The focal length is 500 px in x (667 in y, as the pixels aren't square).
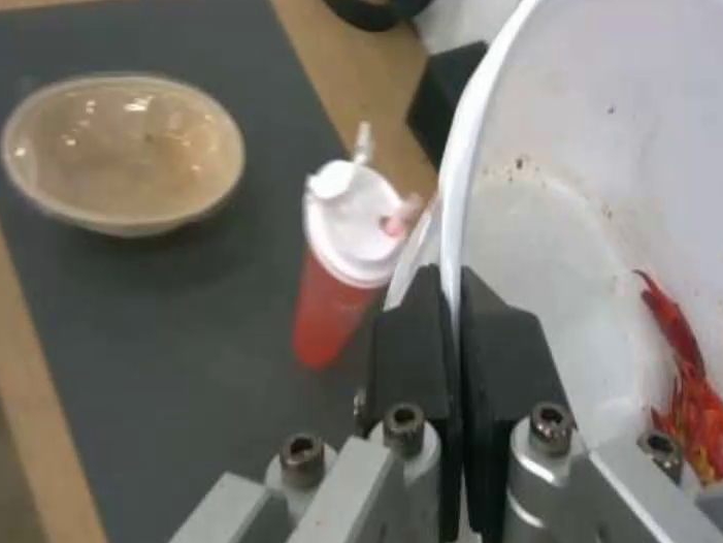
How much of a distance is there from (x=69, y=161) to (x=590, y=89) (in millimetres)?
523

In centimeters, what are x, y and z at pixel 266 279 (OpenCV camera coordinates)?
(-11.0, 0.7, 60.2)

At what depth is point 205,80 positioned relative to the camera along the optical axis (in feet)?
2.267

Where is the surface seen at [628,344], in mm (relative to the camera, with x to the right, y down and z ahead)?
(115, 23, 206)

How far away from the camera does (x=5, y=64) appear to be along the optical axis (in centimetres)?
60.7

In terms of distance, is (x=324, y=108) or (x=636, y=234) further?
(x=324, y=108)

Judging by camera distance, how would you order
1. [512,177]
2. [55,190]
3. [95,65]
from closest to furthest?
1. [512,177]
2. [55,190]
3. [95,65]

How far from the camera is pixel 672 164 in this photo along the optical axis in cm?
20.1

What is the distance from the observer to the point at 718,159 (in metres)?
0.194

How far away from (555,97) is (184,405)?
1.442ft

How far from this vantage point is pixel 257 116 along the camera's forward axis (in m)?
0.694

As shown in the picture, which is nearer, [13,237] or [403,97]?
[13,237]

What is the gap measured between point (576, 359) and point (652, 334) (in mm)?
40

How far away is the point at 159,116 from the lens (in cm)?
59.6

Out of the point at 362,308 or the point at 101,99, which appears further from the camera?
the point at 101,99

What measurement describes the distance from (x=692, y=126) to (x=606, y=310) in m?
0.065

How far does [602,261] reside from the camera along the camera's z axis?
0.687ft

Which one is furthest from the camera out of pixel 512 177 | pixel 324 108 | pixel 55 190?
pixel 324 108

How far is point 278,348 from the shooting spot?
571 mm

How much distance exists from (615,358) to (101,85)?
0.556 metres

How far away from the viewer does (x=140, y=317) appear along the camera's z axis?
539 millimetres

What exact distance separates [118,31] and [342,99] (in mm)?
298

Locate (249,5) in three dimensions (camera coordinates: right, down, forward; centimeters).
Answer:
(-16.5, -29.6, 77.5)
